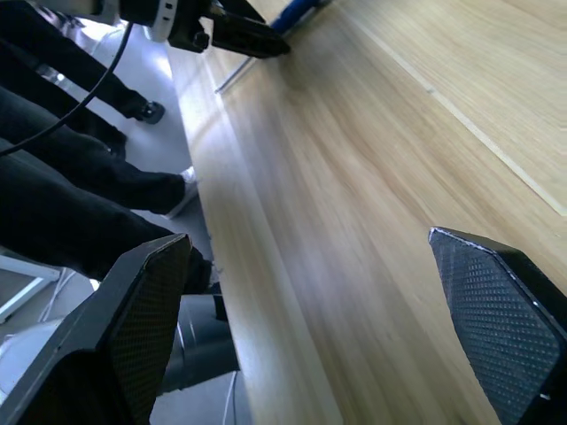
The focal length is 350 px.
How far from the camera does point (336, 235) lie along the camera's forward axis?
0.214m

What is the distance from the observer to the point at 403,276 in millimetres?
182

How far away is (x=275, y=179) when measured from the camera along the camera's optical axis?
261 mm

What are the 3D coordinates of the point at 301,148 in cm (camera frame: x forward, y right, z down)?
(25.8, 1.7, -4.7)

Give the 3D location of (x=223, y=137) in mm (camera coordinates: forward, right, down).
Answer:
(320, -50, -68)

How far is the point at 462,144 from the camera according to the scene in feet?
0.622

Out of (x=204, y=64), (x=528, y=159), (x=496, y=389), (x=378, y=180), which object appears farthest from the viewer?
(x=204, y=64)

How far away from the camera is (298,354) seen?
20.0 centimetres

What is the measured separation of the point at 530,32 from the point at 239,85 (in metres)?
0.231

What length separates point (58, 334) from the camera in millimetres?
61

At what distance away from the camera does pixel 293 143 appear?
0.265 m

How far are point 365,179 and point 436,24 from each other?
4.68 inches

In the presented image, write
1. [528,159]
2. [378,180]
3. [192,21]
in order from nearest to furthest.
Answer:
[528,159] < [378,180] < [192,21]

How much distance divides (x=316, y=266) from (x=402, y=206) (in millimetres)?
62

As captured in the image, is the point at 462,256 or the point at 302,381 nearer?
the point at 462,256

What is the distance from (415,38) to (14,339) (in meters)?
0.412

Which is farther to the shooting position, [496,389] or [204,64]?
[204,64]

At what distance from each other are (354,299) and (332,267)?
0.024 m

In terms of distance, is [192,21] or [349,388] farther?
[192,21]

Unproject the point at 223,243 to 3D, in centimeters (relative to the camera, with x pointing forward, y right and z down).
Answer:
(26.8, -4.2, 2.5)

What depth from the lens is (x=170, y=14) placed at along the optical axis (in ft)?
0.864

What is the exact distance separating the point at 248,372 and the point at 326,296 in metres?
0.069

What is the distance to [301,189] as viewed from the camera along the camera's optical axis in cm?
24.3
